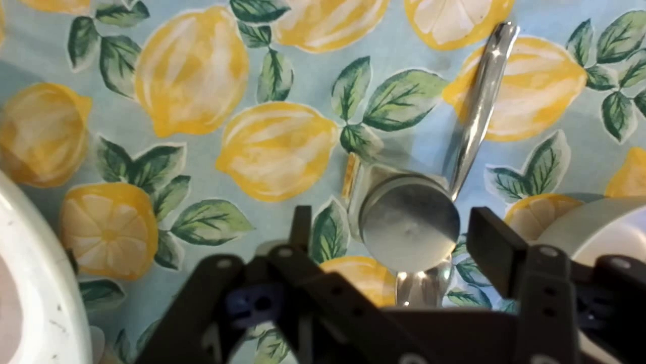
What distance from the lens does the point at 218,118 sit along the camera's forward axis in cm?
24.9

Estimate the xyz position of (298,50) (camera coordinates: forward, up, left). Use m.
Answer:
(0.240, 0.085, 0.017)

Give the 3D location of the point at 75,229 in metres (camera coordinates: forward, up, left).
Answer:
(0.265, -0.034, 0.178)

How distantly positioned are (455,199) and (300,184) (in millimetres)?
108

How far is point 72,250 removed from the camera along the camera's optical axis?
0.266 metres

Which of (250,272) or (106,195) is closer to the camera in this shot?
(250,272)

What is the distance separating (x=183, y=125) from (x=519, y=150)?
230 mm

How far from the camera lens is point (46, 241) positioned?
0.206 meters

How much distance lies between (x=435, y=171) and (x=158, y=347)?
0.702 ft

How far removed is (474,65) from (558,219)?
11.7cm

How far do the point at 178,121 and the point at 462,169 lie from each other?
0.196 metres

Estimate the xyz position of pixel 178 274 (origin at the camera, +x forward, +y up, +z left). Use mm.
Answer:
(274, -68, 108)

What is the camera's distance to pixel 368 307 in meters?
0.088

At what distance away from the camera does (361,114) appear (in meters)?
0.249

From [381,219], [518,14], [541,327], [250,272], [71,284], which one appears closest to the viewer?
[541,327]

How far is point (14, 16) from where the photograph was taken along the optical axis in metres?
0.238

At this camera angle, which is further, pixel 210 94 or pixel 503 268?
pixel 210 94

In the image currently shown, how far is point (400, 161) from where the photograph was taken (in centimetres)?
25.7

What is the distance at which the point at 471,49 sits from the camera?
0.240m

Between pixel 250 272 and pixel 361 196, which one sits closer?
pixel 250 272

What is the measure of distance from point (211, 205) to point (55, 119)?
0.387 ft

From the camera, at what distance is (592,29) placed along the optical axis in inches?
9.36

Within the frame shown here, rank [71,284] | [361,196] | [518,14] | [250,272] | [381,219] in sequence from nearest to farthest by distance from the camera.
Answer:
[250,272], [381,219], [361,196], [71,284], [518,14]
